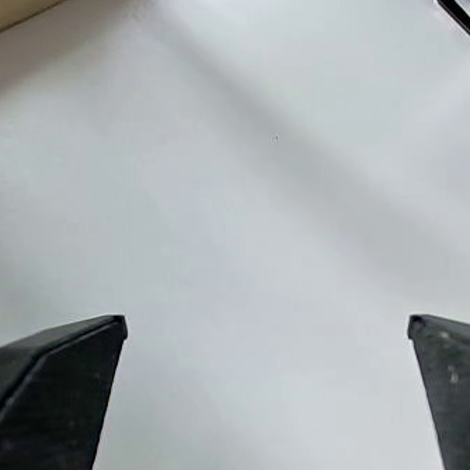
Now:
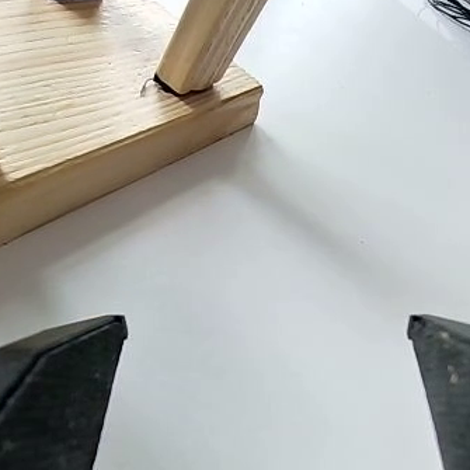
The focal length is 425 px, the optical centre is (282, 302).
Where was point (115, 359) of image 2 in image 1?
on the gripper
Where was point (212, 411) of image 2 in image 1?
hidden
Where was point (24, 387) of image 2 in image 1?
on the gripper
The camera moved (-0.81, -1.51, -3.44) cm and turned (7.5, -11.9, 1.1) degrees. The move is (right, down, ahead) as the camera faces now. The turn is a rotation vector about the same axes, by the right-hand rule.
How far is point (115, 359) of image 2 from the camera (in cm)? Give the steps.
Match in image 1: it moves with the camera, so can't triangulate
Depth by eye ≈ 9.7 cm
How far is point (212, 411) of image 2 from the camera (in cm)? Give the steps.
Match in image 1: hidden, so can't triangulate
Depth by eye ≈ 15.3 cm
